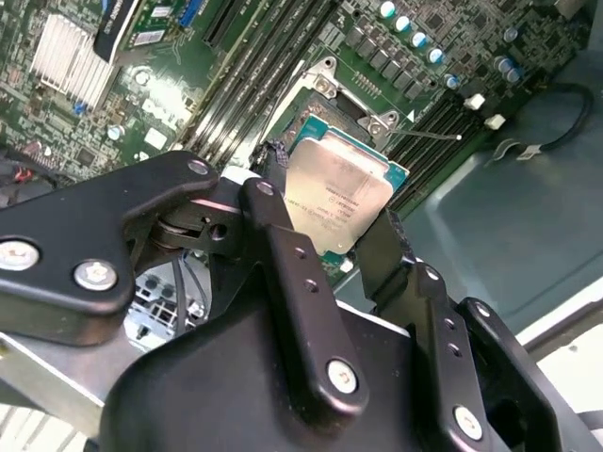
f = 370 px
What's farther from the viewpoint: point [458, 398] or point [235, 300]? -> point [235, 300]
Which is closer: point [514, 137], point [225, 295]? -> point [225, 295]
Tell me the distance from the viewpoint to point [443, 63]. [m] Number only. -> 0.239
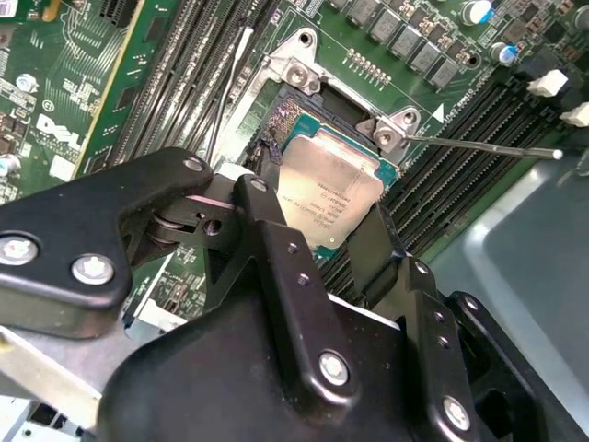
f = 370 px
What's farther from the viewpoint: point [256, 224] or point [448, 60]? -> point [448, 60]
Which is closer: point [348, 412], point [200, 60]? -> point [348, 412]
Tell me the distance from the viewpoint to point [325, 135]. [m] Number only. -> 0.148
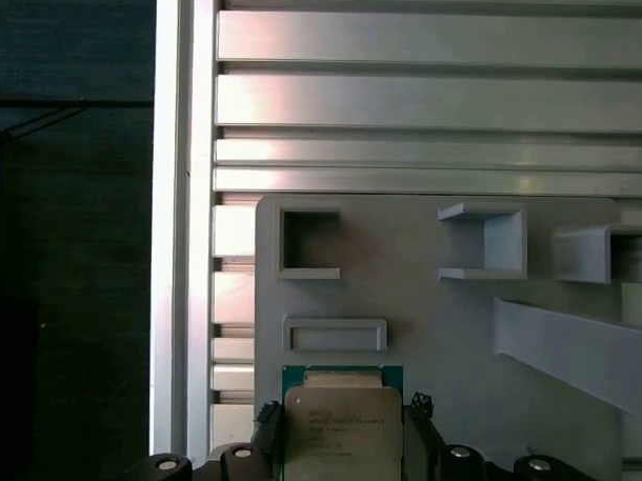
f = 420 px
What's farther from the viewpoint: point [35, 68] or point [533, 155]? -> point [35, 68]
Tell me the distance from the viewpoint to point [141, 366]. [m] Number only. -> 1.042
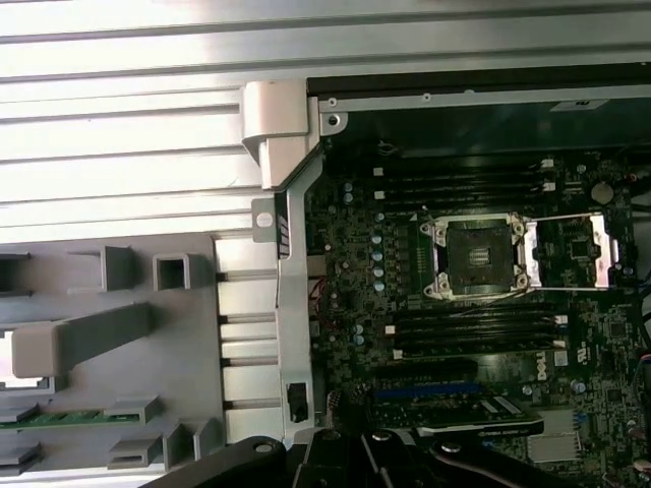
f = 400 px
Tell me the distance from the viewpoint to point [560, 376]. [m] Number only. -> 0.356
